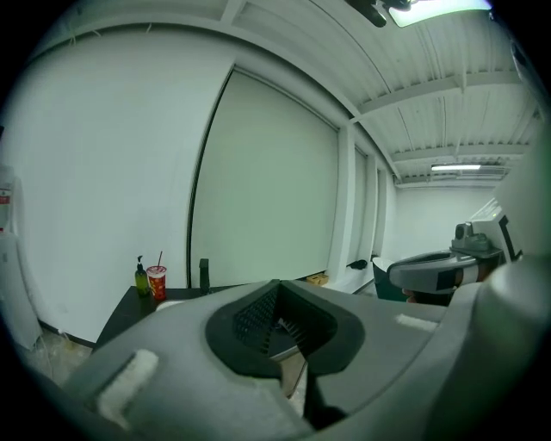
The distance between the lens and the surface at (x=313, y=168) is 1.30 meters.
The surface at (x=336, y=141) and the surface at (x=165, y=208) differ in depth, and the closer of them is the surface at (x=165, y=208).
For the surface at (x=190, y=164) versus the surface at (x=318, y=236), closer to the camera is the surface at (x=190, y=164).
